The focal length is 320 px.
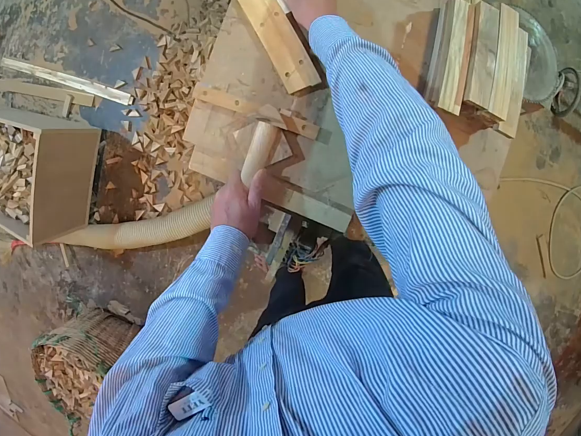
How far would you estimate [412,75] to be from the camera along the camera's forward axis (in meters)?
0.523

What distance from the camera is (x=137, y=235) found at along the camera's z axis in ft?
4.593

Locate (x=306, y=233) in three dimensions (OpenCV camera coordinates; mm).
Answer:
(43, 42, 868)

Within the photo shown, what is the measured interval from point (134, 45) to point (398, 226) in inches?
64.90

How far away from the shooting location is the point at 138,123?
141.5cm

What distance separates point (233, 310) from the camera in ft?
5.236

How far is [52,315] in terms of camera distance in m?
1.803

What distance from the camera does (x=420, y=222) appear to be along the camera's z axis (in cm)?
28.7

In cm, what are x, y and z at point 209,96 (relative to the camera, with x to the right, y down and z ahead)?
(-14.3, -22.3, 54.7)

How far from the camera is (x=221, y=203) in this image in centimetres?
54.4

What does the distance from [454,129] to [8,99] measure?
2.557 meters

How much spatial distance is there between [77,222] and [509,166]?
7.173 ft

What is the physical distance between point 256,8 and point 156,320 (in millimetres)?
555

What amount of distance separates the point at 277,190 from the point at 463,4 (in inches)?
19.37

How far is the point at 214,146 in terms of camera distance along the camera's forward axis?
23.16 inches

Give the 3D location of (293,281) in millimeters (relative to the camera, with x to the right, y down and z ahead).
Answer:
(18, 279, 1416)

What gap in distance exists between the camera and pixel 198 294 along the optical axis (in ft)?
1.457
